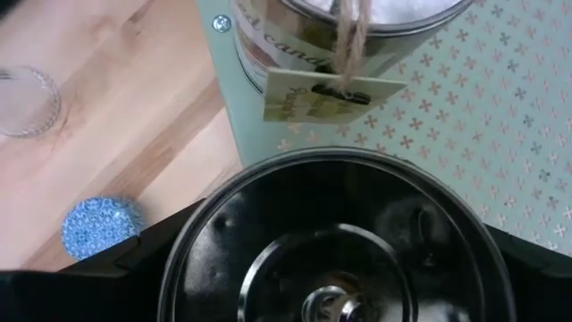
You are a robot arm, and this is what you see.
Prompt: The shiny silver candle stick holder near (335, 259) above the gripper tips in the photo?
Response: No

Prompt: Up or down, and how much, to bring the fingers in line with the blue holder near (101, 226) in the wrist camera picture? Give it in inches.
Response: Down: 3.2 inches

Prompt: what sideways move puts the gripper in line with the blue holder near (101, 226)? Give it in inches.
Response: Left: 6.9 inches

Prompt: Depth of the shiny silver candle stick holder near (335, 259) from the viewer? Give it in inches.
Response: 3.2 inches

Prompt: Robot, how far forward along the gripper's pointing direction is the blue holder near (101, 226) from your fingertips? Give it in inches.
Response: 4.7 inches

